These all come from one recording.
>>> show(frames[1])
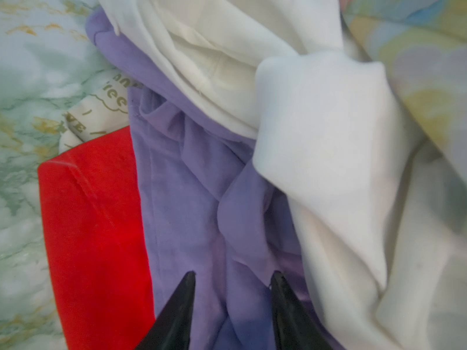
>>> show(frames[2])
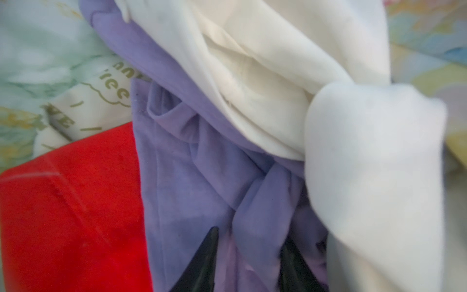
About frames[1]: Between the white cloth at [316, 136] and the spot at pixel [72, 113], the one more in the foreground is the white cloth at [316, 136].
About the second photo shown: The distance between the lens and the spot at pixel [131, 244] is 3.7 inches.
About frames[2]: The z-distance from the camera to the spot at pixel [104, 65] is 4.1 inches.
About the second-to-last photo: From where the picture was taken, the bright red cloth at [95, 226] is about 4.9 inches away.
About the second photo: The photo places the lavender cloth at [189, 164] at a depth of 4.1 inches.
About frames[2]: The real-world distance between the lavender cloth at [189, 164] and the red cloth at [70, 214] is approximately 2.4 inches.
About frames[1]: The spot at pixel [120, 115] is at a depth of 5.6 inches.
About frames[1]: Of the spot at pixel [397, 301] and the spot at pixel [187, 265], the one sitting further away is the spot at pixel [187, 265].
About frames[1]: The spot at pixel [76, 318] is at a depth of 4.6 inches.
